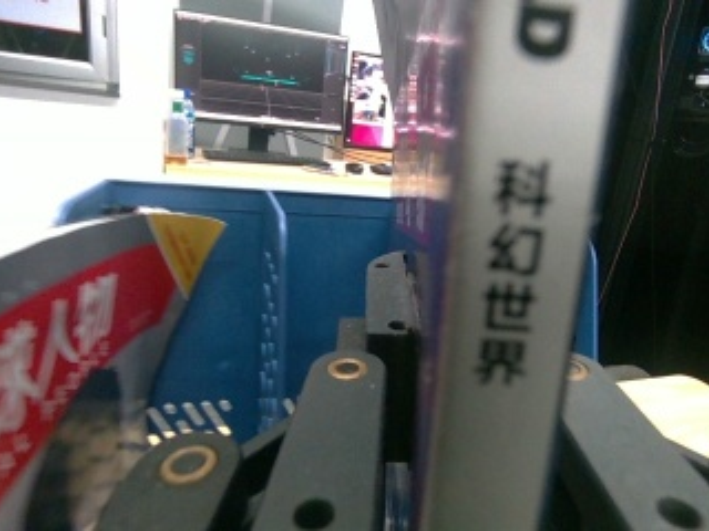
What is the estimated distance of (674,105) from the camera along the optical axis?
139.5cm

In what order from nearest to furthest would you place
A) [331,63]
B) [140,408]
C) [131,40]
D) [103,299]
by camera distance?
[103,299] < [140,408] < [131,40] < [331,63]

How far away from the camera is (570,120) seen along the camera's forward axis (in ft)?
0.13

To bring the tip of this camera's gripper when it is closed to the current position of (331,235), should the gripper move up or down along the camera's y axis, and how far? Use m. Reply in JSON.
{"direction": "up", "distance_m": 0.026}

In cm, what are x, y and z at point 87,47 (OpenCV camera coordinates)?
(-65.8, -53.9, 121.1)

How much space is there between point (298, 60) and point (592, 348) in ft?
5.69

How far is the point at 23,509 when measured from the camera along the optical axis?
0.464 ft

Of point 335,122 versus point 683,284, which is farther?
point 335,122

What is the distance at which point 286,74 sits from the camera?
69.24 inches

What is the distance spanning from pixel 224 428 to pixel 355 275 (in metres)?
0.13

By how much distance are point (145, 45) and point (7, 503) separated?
4.450ft

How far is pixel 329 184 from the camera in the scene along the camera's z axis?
148.6 cm

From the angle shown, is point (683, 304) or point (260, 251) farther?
point (683, 304)

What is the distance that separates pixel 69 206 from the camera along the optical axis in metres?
0.19

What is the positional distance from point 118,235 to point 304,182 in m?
1.32

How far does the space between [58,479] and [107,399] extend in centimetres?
5.1

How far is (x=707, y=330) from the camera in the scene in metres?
1.46

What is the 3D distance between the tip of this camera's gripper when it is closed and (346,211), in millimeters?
184

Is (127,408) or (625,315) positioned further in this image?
(625,315)

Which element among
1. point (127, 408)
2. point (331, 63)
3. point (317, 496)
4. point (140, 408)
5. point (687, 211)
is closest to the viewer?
point (317, 496)

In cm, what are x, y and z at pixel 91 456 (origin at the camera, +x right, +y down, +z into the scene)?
(-10.5, 7.7, 19.7)

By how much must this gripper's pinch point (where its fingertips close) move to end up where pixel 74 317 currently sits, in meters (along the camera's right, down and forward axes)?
(-0.110, 0.010, 0.055)

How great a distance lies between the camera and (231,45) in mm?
1691

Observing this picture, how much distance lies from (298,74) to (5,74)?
89.3 centimetres

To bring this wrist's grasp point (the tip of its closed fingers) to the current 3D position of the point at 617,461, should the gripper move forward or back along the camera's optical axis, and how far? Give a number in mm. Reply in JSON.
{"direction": "back", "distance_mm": 59}

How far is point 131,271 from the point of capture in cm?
21.2

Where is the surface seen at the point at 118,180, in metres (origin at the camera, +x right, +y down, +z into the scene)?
(-0.122, -0.044, 0.254)
